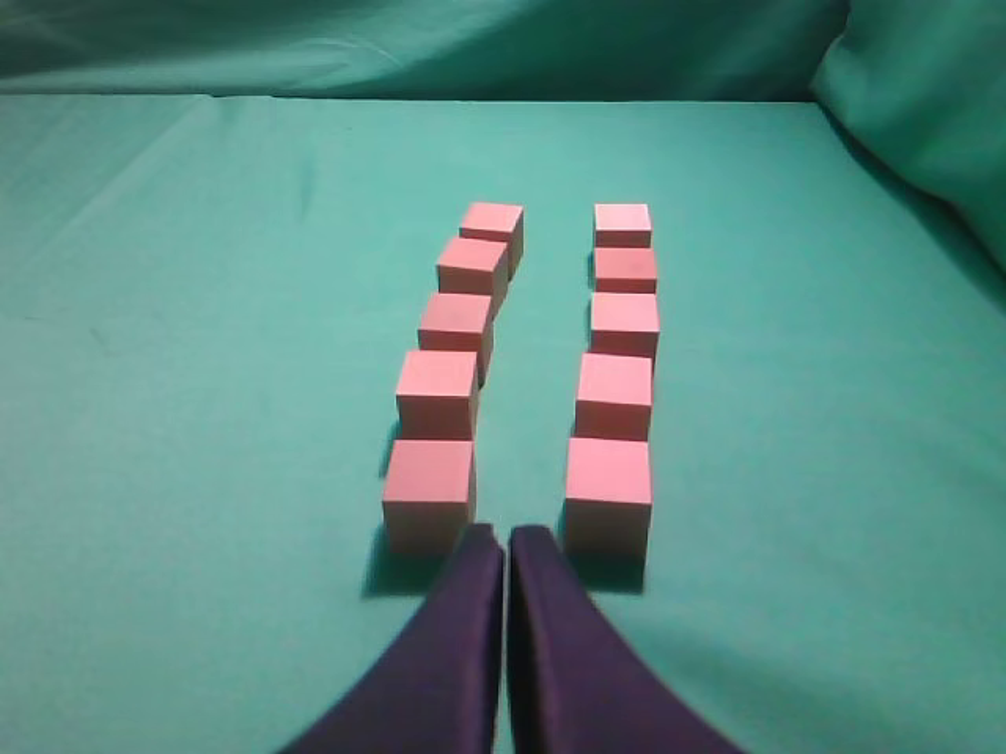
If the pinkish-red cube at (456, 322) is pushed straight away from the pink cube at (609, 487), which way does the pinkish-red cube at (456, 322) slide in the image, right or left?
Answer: left
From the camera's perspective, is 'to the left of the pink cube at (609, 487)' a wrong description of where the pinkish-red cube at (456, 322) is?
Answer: no
